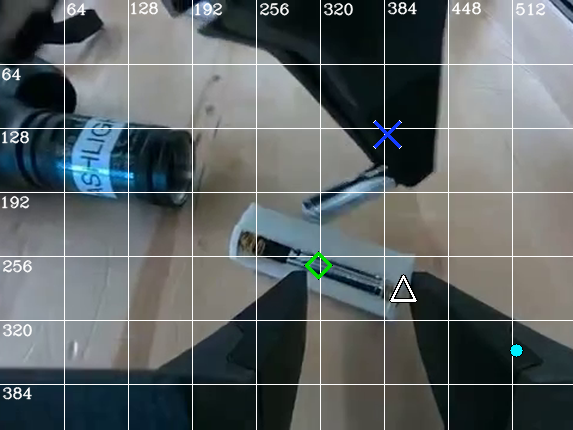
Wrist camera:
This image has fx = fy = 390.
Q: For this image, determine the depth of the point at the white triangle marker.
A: About 10.6cm.
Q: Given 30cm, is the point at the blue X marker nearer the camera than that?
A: Yes
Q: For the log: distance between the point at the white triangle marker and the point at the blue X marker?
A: It comes to 4.5cm.
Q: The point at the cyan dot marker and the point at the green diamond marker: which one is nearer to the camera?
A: The point at the cyan dot marker sits closer.
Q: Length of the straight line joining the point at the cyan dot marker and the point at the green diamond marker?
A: ~5.9cm
